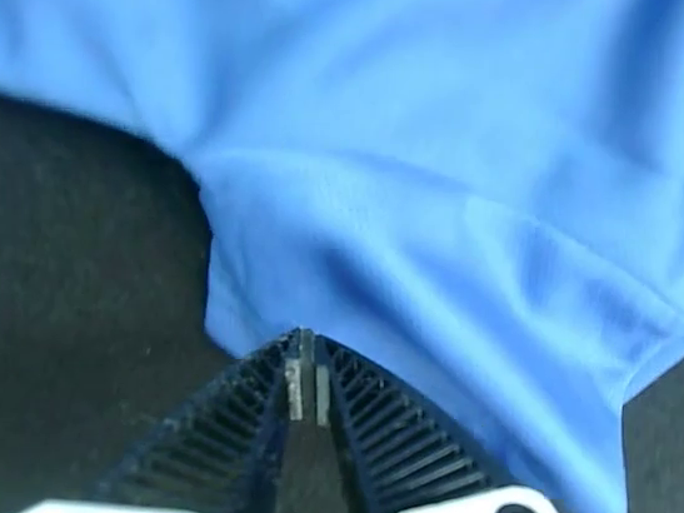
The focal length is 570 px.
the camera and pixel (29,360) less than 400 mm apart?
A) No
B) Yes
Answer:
B
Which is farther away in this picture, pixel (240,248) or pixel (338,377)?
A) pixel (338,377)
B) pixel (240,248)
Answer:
B
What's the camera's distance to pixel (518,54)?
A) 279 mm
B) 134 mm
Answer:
B
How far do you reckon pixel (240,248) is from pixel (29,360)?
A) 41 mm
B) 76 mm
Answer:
B
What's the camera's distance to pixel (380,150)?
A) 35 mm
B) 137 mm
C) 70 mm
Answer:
B
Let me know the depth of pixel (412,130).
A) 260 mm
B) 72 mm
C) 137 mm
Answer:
C
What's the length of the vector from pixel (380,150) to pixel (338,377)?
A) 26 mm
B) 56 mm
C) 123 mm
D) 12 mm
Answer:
B
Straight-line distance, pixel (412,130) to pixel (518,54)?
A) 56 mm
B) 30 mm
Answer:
B
